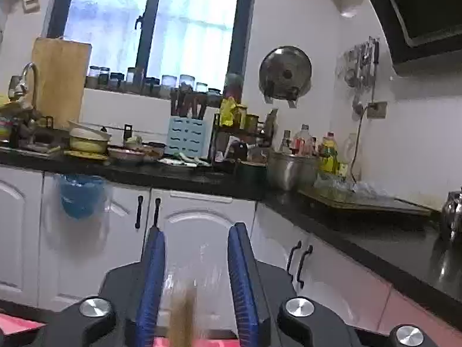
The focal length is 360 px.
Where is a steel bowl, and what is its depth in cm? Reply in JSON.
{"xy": [288, 171], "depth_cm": 142.3}
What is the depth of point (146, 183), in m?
1.333
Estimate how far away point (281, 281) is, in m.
0.092
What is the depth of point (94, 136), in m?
1.657
